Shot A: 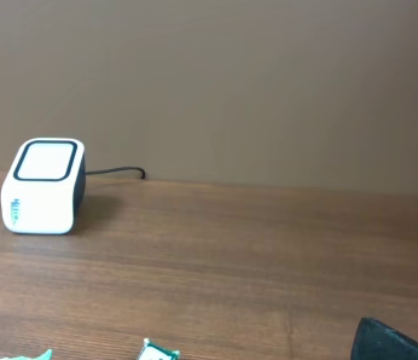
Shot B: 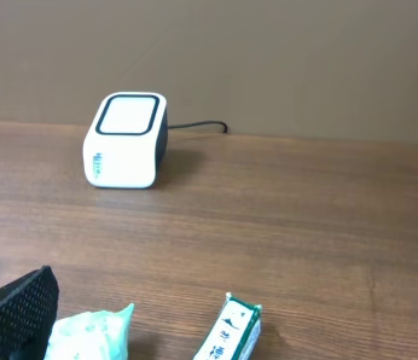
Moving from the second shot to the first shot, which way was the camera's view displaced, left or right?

Right.

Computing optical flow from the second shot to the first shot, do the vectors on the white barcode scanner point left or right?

Left.

